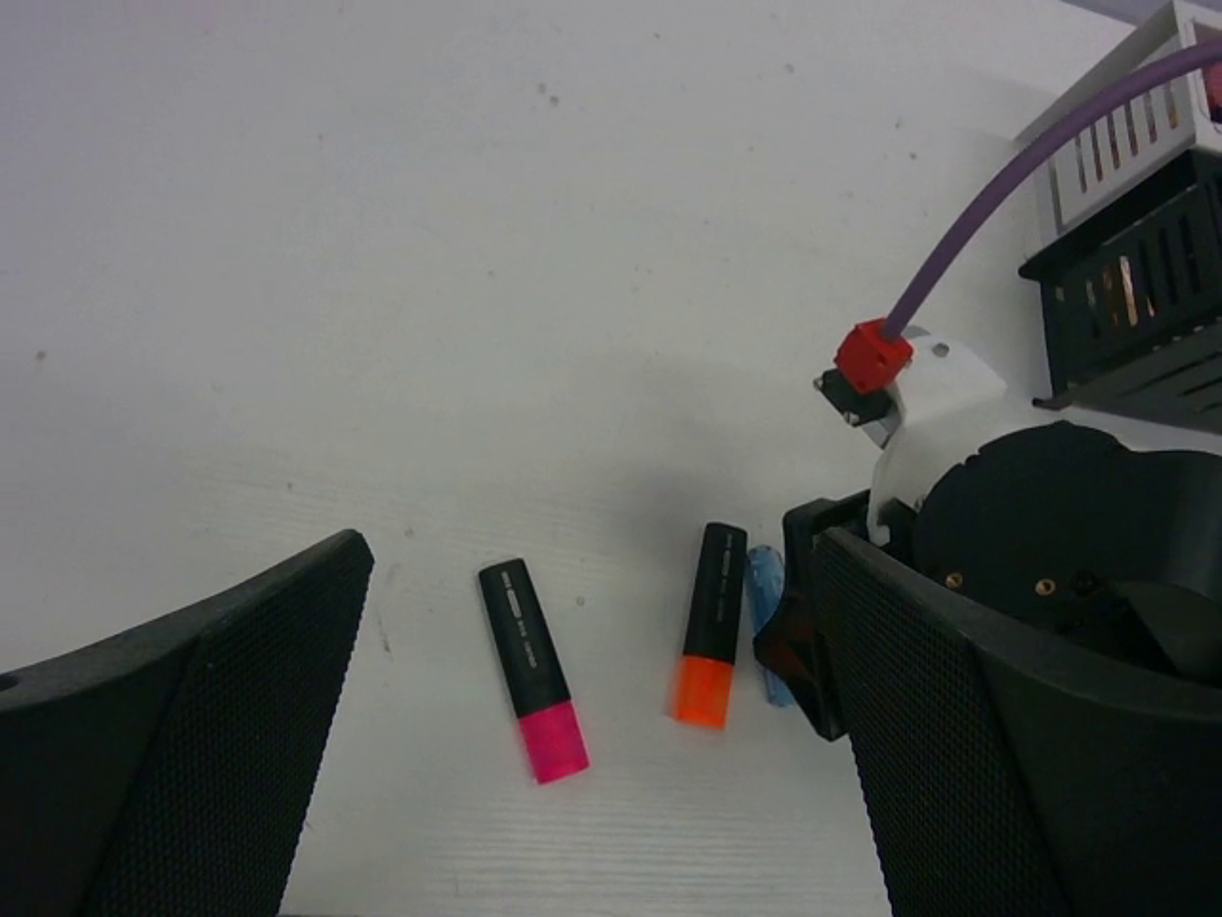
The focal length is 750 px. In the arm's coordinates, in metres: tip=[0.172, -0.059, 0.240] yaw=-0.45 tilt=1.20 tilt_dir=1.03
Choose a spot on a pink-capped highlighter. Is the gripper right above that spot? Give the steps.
Pink-capped highlighter: at (537, 682)
Going straight down, the gripper lands at: (492, 673)
Offset right in the image: about 0.020 m
Offset up in the image: about -0.006 m
Image right, in the arm's axes = (cos(yaw), sin(yaw)) = (cos(-0.45), sin(-0.45)) = (0.900, -0.435)
Image up, in the arm's axes = (-sin(yaw), cos(yaw)) = (0.435, 0.900)
Move = offset right * image right + offset up * image up = 0.020 * (0.900, -0.435) + (-0.006) * (0.435, 0.900) = (0.015, -0.014) m
Goal = tip + move = (0.172, -0.059) + (0.015, -0.014) = (0.187, -0.073) m
Length of the move = sqrt(0.015^2 + (-0.014)^2) = 0.021 m
Lined up (within 0.02 m)? 0.021 >= 0.02, so no
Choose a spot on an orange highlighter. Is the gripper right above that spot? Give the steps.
Orange highlighter: at (711, 644)
Going straight down, the gripper lands at: (492, 673)
Offset right in the image: about 0.108 m
Offset up in the image: about 0.014 m
Image right, in the arm's axes = (cos(yaw), sin(yaw)) = (cos(-0.45), sin(-0.45)) = (0.900, -0.435)
Image up, in the arm's axes = (-sin(yaw), cos(yaw)) = (0.435, 0.900)
Move = offset right * image right + offset up * image up = 0.108 * (0.900, -0.435) + 0.014 * (0.435, 0.900) = (0.103, -0.034) m
Goal = tip + move = (0.172, -0.059) + (0.103, -0.034) = (0.275, -0.093) m
Length of the move = sqrt(0.103^2 + (-0.034)^2) = 0.108 m
Lined up (within 0.02 m)? 0.108 >= 0.02, so no
